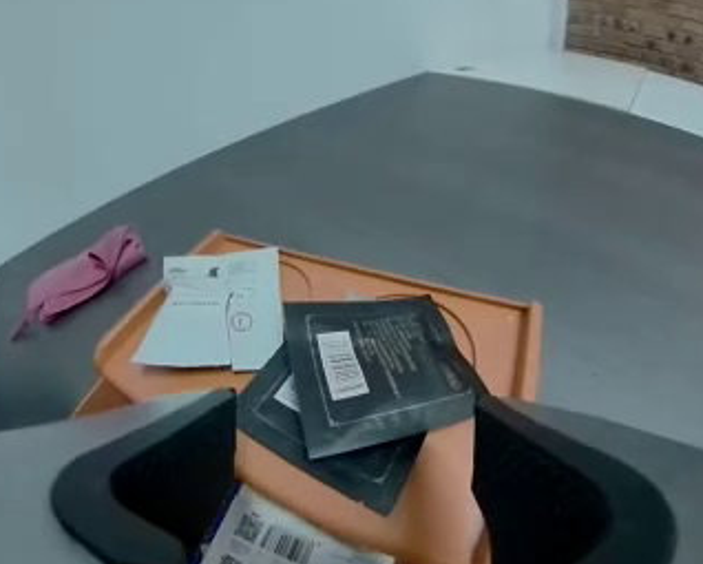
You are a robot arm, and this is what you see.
Given the spot at pixel <233, 529> and the spot at pixel <423, 485>, the farther one from the lens is the spot at pixel <233, 529>.
A straight line from the black packets at pixel <359, 366> to the spot at pixel <637, 169> would be 52 cm long.
Of the spot at pixel <496, 169> and the black packets at pixel <359, 366>, the one nearer the lens is the black packets at pixel <359, 366>.
Along the camera's viewing axis, the spot at pixel <485, 273> is 30 cm out.
Taking depth into account, the spot at pixel <96, 65> and the spot at pixel <496, 169> are 62 cm apart.
